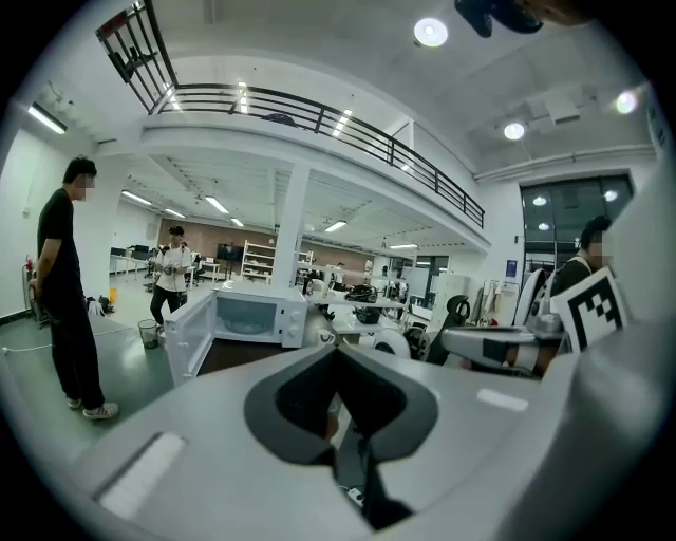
Estimate the distance from the camera to pixel x=439, y=187.
2.80 m.
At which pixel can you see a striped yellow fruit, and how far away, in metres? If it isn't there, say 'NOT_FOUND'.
NOT_FOUND
If you measured straight from pixel x=362, y=207 to the microwave seen at x=248, y=316 with a ruler, what would you get? If it isn't there, say 'NOT_FOUND'.
3.11 m.
Quick one: how much further out is pixel x=377, y=222 than pixel x=357, y=322?
1.55 m.
